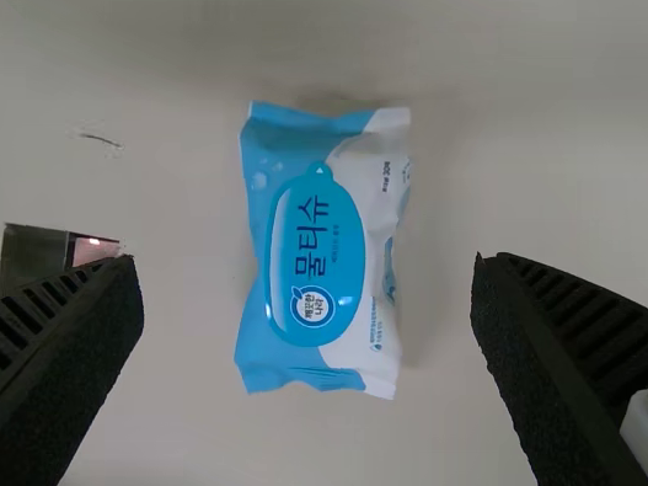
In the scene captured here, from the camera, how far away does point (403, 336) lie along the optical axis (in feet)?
0.90

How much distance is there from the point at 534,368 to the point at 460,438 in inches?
8.66

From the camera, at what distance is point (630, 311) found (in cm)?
8.3

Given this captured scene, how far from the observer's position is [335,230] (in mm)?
217

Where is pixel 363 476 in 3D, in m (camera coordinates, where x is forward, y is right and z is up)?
(0.280, 0.023, -0.136)

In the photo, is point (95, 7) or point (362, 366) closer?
point (362, 366)

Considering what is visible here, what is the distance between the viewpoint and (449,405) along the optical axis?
0.28m

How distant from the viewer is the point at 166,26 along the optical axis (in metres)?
0.28

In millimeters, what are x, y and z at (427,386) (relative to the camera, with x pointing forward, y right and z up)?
(275, 59, -82)

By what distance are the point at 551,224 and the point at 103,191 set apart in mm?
257

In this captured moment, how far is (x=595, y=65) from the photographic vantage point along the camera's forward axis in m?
0.26

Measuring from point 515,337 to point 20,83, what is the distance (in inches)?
12.22

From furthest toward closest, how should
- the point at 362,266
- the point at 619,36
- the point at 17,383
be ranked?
the point at 619,36 → the point at 362,266 → the point at 17,383

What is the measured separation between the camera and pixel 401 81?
0.27 metres

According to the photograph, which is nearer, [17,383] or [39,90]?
[17,383]

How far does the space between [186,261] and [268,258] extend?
0.08 m

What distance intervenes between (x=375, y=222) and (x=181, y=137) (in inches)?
5.17

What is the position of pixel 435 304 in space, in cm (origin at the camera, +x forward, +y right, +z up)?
(27.2, 6.3, -3.5)

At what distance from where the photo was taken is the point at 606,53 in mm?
258

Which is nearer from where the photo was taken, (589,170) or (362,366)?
(362,366)

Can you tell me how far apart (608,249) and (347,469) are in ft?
0.64

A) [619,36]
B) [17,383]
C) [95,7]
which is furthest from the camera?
[95,7]

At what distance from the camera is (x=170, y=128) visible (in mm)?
280
